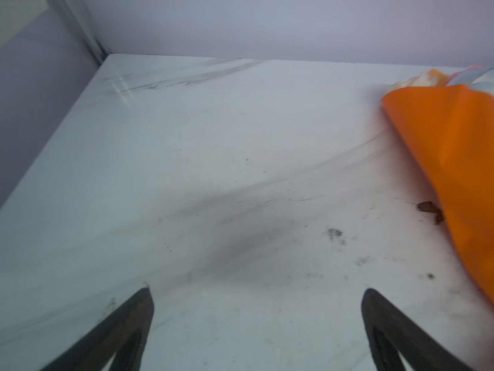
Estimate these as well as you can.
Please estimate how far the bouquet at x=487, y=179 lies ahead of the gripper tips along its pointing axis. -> Roughly 10.1 cm ahead of the tips.
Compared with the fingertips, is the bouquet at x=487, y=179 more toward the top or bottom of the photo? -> The bouquet at x=487, y=179 is closer to the top edge than the fingertips.
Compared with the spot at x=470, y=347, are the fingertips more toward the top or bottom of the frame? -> The fingertips are closer to the top edge than the spot at x=470, y=347.
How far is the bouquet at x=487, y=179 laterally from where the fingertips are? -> 20.3 cm to the right.
